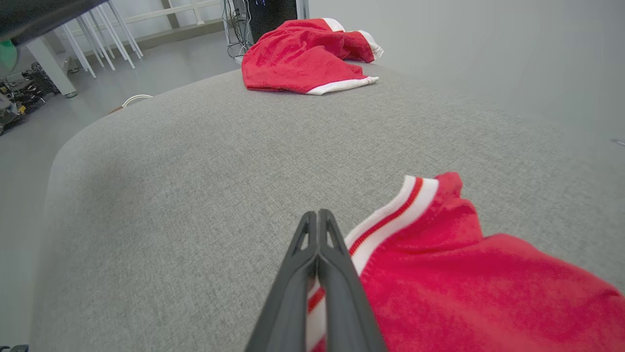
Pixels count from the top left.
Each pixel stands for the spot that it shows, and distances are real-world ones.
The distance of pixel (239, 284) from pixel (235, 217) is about 1.9 in.
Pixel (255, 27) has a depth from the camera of 78.5 in.
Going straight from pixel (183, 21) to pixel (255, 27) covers 43.1 in.
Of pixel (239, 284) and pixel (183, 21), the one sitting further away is pixel (183, 21).
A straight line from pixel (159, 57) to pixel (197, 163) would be 112.7 in long.
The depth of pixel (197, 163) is 8.5 in.
